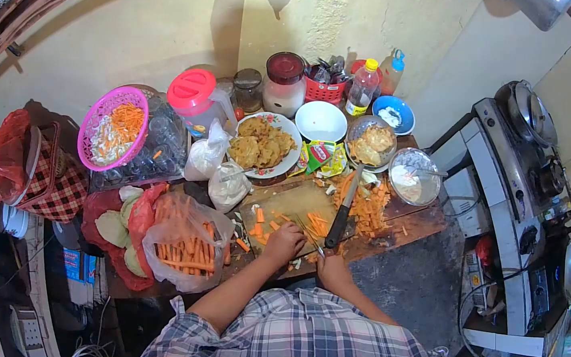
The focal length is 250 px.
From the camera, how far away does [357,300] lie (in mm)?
457

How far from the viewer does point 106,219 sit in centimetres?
58.6

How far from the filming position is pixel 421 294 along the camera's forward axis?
134.5 centimetres

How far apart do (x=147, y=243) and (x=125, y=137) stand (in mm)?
319

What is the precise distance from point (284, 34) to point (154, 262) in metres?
0.68

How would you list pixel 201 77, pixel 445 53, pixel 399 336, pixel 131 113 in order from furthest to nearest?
pixel 445 53
pixel 131 113
pixel 201 77
pixel 399 336

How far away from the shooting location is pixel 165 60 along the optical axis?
1.932ft

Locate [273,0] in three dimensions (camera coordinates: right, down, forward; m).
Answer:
(-0.032, -0.442, 0.501)

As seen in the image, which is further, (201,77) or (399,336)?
(201,77)

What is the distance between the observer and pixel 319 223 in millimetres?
645

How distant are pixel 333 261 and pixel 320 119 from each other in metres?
0.46

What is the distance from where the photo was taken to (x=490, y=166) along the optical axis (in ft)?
3.42

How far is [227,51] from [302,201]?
0.49 meters

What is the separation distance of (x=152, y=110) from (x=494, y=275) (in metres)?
1.96

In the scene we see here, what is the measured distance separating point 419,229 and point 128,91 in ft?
3.29

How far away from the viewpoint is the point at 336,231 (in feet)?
1.76

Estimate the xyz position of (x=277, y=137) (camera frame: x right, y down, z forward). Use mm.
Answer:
(-23, -117, 697)

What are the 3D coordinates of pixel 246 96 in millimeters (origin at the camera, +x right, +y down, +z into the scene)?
(-122, -256, 739)

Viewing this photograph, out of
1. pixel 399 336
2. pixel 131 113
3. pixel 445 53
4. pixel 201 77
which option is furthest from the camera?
pixel 445 53

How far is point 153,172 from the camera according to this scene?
0.72 metres

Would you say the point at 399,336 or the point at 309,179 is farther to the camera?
the point at 309,179

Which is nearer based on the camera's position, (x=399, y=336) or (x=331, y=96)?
(x=399, y=336)

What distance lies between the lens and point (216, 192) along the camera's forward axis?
607 mm
